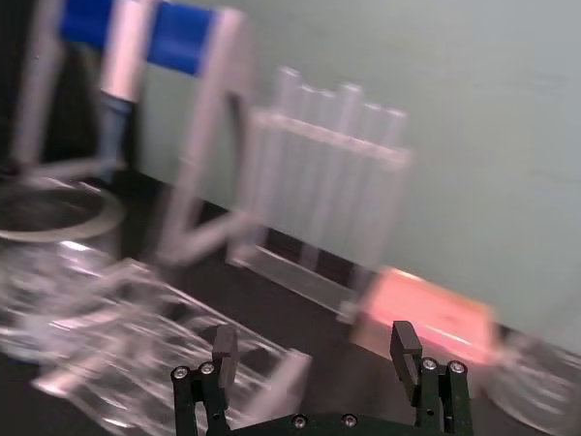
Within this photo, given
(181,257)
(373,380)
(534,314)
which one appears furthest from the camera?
(534,314)

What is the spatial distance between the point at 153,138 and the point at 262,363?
2.659 feet

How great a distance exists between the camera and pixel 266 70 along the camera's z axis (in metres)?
0.803

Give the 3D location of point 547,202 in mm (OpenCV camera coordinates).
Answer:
(455, -27, 673)

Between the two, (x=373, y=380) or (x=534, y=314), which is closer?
(x=373, y=380)

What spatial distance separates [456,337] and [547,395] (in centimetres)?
12.3

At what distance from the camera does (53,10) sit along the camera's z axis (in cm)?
47.2

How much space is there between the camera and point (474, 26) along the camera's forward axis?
0.628 meters

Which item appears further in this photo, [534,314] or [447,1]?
[534,314]

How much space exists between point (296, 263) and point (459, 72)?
1.468 ft

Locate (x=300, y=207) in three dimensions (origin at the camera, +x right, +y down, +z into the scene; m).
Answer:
(0.023, -0.024, 0.880)

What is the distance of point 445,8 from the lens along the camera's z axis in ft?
2.087

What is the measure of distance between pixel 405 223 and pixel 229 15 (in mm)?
552

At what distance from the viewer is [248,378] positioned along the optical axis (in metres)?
0.330

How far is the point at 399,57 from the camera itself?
2.268ft

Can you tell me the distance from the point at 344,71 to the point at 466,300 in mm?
511

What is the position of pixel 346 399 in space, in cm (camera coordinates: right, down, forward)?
(4.8, 15.8, 33.3)

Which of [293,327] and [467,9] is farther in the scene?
[467,9]

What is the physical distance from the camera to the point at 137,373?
310 mm

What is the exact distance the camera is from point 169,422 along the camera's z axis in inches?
11.15

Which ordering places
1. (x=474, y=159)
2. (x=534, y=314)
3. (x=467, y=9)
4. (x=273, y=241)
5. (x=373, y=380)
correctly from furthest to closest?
(x=534, y=314) → (x=474, y=159) → (x=467, y=9) → (x=273, y=241) → (x=373, y=380)

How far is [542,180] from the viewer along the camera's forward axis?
2.175ft

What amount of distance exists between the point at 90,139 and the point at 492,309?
0.996 m
